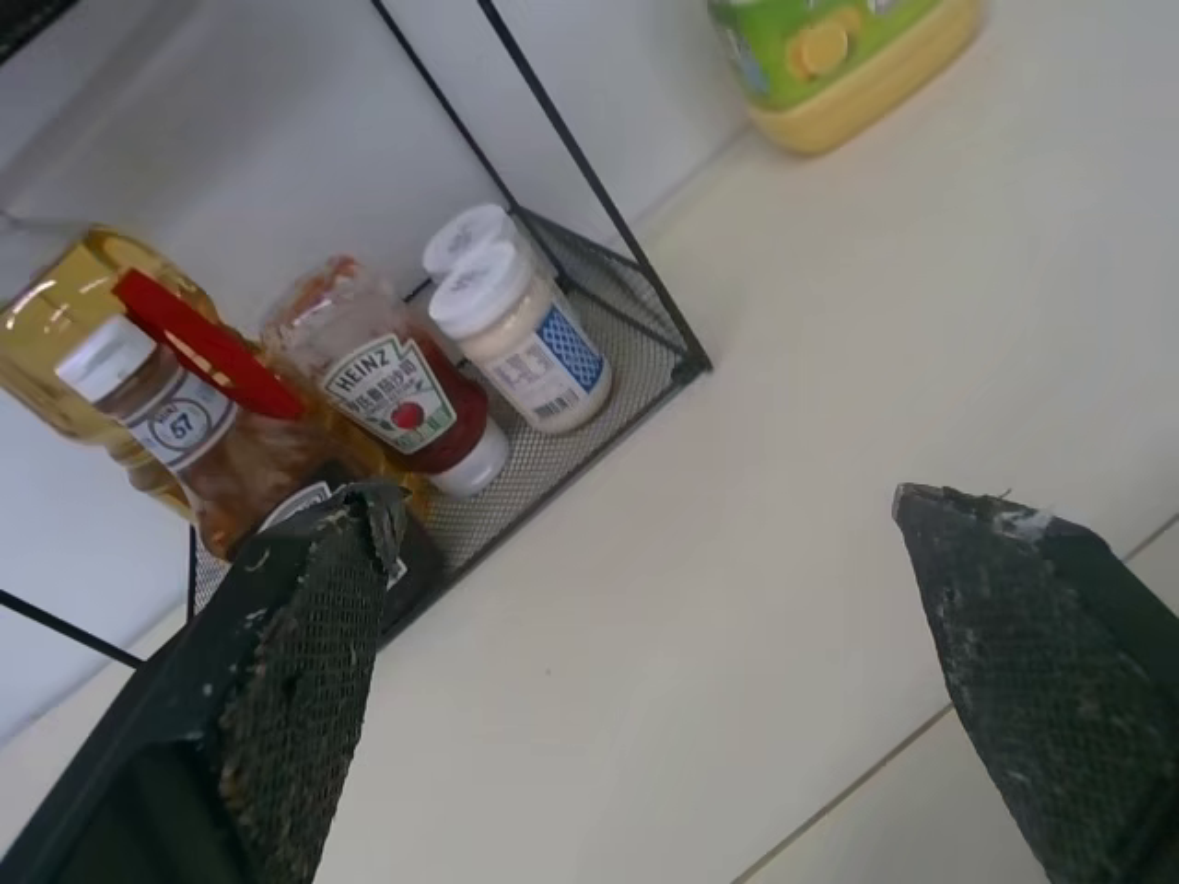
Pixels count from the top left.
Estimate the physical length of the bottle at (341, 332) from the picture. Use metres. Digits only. 0.152
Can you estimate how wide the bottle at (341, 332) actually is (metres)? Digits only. 0.064
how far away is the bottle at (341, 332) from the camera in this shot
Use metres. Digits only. 0.381
